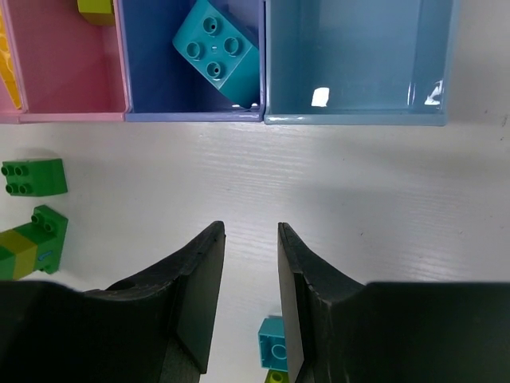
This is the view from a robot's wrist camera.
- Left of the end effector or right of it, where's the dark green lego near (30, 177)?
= left
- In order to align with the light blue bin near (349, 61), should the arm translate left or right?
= right
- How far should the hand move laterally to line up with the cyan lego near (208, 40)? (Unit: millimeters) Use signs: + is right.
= -25
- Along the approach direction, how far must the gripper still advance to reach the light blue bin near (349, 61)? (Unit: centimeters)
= 10.1
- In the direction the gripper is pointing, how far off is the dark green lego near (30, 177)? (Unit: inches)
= 3.8
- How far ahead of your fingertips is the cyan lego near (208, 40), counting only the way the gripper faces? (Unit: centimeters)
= 9.3
